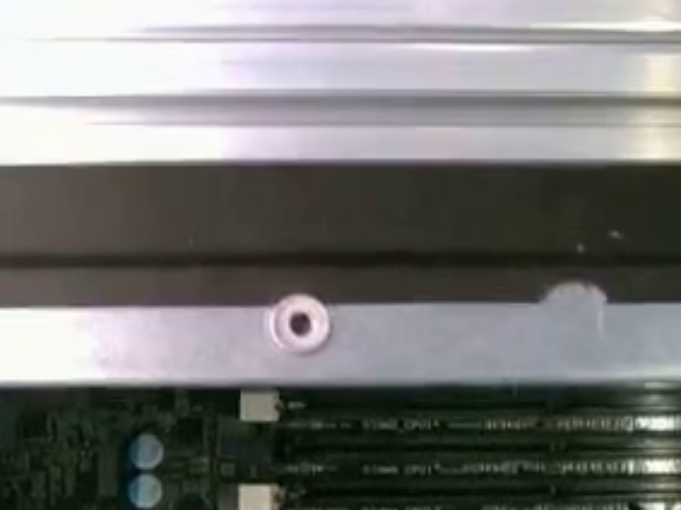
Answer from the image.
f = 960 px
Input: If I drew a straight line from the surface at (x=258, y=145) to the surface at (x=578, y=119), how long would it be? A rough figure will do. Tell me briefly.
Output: It's about 9 cm.
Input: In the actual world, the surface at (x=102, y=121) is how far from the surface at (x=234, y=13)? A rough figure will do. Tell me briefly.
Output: About 5 cm.
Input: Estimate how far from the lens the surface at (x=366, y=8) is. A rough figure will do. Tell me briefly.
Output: It's roughly 26 cm from the lens.
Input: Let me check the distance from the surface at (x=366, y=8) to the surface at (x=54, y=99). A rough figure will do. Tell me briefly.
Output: I get 9 cm.
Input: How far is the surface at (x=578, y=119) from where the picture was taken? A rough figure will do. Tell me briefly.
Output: Its depth is about 26 cm.
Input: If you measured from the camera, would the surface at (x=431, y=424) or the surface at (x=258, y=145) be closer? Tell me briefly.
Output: The surface at (x=431, y=424) is the nearer one.
